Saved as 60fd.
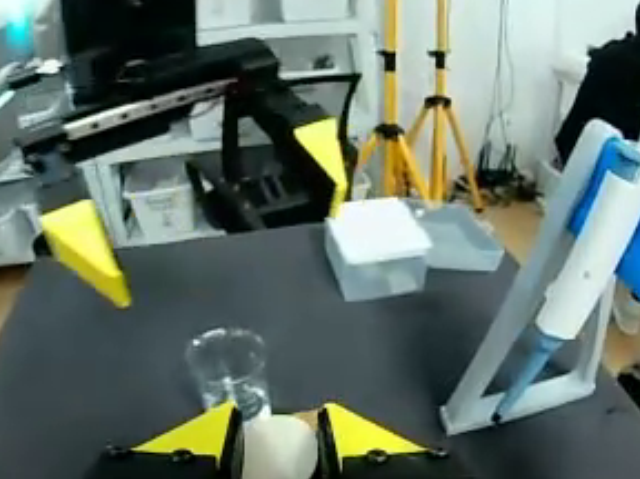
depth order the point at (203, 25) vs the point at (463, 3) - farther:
the point at (463, 3)
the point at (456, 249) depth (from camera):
0.58 meters
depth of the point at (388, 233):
0.55 meters
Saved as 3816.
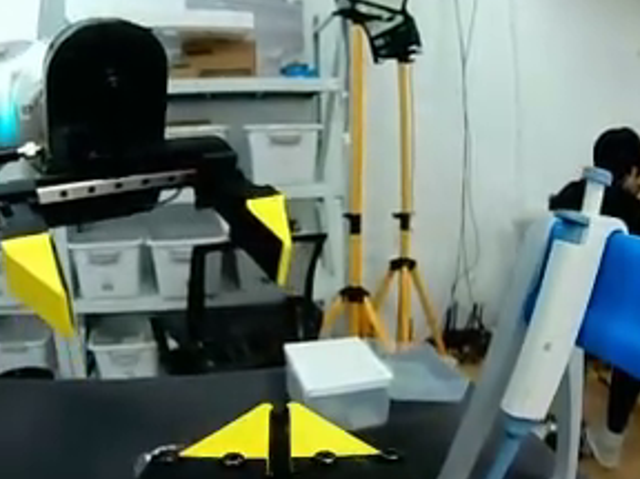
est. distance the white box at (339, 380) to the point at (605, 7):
3.56 meters
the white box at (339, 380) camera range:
0.51 meters
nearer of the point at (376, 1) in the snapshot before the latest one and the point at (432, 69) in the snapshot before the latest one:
the point at (376, 1) in the snapshot before the latest one
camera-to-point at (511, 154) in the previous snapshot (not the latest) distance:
2.60 meters
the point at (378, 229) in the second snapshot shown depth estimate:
2.43 meters
